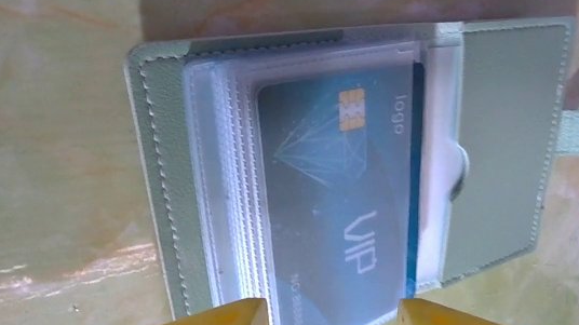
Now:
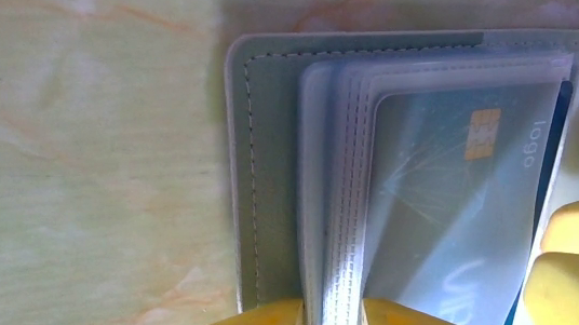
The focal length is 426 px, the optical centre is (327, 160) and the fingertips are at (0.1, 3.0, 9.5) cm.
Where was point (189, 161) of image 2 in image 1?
[121, 132]
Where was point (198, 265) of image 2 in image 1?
[134, 220]
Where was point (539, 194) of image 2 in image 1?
[414, 155]
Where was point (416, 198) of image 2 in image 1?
[305, 164]
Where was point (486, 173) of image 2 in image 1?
[363, 140]
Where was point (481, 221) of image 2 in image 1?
[367, 180]
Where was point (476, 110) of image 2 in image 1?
[342, 91]
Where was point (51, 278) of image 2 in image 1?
[7, 231]
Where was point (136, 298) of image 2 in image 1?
[82, 249]
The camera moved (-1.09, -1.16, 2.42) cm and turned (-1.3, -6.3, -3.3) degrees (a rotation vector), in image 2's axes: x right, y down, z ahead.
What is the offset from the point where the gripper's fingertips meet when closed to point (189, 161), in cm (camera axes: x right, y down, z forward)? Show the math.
Same point in image 1: (121, 132)
Lens distortion: small
Without the rotation = (121, 132) rotated by (1.3, 6.3, 3.3) degrees = (178, 114)
Shift in y = 114 - 161 = -47 px
Pixels from centre = 114 - 160 = -46 px
Depth = (focal length · move down - pixels from centre · move ahead) / shift = (426 · (-1.16) - (-46) · 2.42) / (-47) = (-494.16 - (-111.32)) / (-47) = -382.84 / (-47) = 8.1 cm
Right of the camera = (x - centre x) · depth / focal length = (189 - 327) · 8.1 / 426 = -2.6 cm
Down from the camera = (y - centre y) · depth / focal length = (161 - 160) · 8.1 / 426 = 0.0 cm
Offset = (right, down, depth) - fingertips = (-2.6, 0.0, 8.1) - (0.1, 3.0, 9.5) = (-2.7, -3.0, -1.4) cm
Between the fingers? no
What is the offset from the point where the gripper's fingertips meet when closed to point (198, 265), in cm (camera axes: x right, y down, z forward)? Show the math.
Same point in image 1: (134, 220)
Lens distortion: small
Without the rotation = (134, 220) rotated by (1.3, 6.3, 3.3) degrees = (186, 198)
Shift in y = 198 - 265 = -67 px
Pixels from centre = 198 - 160 = 38 px
Depth = (focal length · move down - pixels from centre · move ahead) / shift = (426 · (-1.16) - 38 · 2.42) / (-67) = (-494.16 - 91.96) / (-67) = -586.12 / (-67) = 8.7 cm
Right of the camera = (x - centre x) · depth / focal length = (198 - 327) · 8.7 / 426 = -2.6 cm
Down from the camera = (y - centre y) · depth / focal length = (265 - 160) · 8.7 / 426 = 2.1 cm
Offset = (right, down, depth) - fingertips = (-2.6, 2.1, 8.7) - (0.1, 3.0, 9.5) = (-2.7, -0.9, -0.8) cm
Between the fingers? maybe
